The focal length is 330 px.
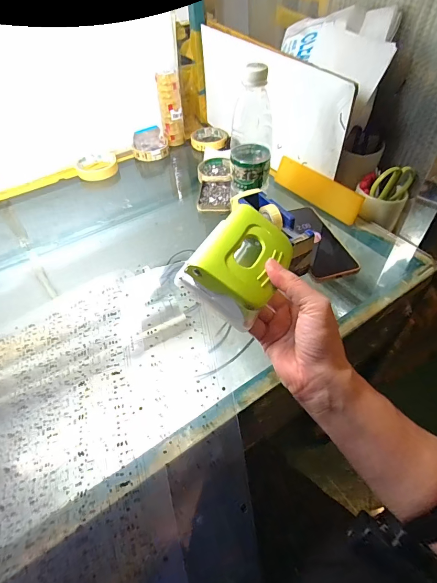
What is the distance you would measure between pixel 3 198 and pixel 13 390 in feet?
1.740

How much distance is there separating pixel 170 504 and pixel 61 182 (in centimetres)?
70.1

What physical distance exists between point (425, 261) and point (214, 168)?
43.1 centimetres

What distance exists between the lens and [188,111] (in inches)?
33.39

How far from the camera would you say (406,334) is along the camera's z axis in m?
0.905

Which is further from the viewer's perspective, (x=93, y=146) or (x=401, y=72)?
(x=93, y=146)

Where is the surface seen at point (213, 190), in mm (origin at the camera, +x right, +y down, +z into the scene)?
(-10, -196, 644)

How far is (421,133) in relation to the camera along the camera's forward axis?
53.6 centimetres

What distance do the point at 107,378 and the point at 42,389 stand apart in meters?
0.072

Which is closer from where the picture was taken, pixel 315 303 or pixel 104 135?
pixel 315 303

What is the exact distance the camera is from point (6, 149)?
0.670 metres

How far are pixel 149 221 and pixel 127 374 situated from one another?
2.251 feet

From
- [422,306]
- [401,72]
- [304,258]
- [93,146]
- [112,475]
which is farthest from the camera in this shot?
[422,306]

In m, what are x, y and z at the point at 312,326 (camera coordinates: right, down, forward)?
(0.077, 0.028, 0.270)

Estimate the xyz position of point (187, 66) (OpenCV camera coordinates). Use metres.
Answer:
(-0.071, -0.521, 0.769)

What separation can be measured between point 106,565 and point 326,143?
23.69 inches

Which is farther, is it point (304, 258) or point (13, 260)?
point (13, 260)

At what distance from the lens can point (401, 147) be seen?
57.8 cm

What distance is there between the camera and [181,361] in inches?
10.56

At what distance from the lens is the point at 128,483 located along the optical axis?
0.239 m

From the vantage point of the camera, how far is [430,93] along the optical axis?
50.1 centimetres

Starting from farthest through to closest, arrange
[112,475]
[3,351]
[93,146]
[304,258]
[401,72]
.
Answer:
[93,146] > [401,72] > [304,258] > [3,351] > [112,475]

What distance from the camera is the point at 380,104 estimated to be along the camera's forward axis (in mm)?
588
